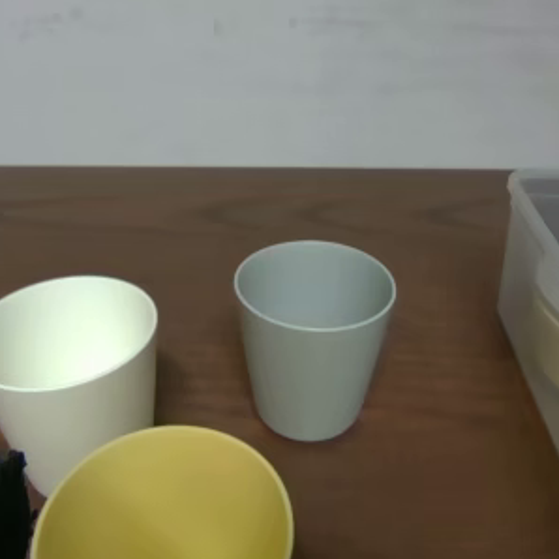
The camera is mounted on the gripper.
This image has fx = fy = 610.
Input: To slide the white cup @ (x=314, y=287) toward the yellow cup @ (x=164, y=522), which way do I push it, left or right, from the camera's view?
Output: Left.
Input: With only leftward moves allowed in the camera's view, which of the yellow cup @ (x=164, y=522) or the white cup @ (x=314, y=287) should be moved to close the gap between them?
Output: The white cup.
